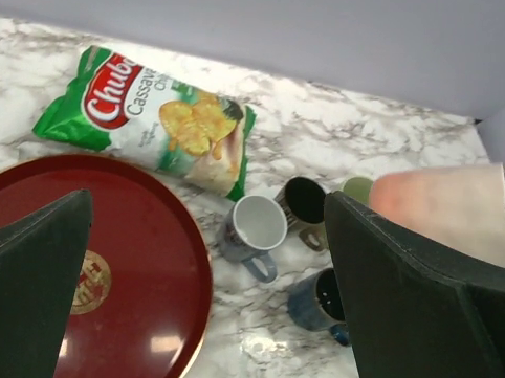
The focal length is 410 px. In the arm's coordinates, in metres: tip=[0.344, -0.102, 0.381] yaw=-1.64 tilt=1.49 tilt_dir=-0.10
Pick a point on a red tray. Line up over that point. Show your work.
Red tray: pixel (144, 294)
Where the gripper would land: (98, 352)
Gap right in the image: about 0.042 m
Gap up in the image: about 0.063 m
Image right, in the arm's axes = (cos(yaw), sin(yaw)) = (cos(-1.64), sin(-1.64)) = (-0.069, -0.998)
Image up, in the arm's axes = (-sin(yaw), cos(yaw)) = (0.998, -0.069)
Move = gap right * image right + gap up * image up = 0.042 * (-0.069, -0.998) + 0.063 * (0.998, -0.069) = (0.060, -0.046) m
New position = tip + move = (0.344, -0.102) + (0.060, -0.046) = (0.404, -0.148) m
Length of the move = sqrt(0.060^2 + (-0.046)^2) = 0.076 m
Lined up before the move (within 0.02 m)? 0.076 >= 0.02, so no
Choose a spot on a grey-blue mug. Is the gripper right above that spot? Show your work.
Grey-blue mug: pixel (254, 228)
Where the gripper would land: (98, 352)
Gap right in the image: about 0.162 m
Gap up in the image: about 0.145 m
Image right, in the arm's axes = (cos(yaw), sin(yaw)) = (cos(-1.64), sin(-1.64)) = (-0.069, -0.998)
Image up, in the arm's axes = (-sin(yaw), cos(yaw)) = (0.998, -0.069)
Move = gap right * image right + gap up * image up = 0.162 * (-0.069, -0.998) + 0.145 * (0.998, -0.069) = (0.134, -0.172) m
New position = tip + move = (0.344, -0.102) + (0.134, -0.172) = (0.478, -0.274) m
Length of the move = sqrt(0.134^2 + (-0.172)^2) = 0.218 m
Lined up (within 0.02 m)? 0.218 >= 0.02, so no
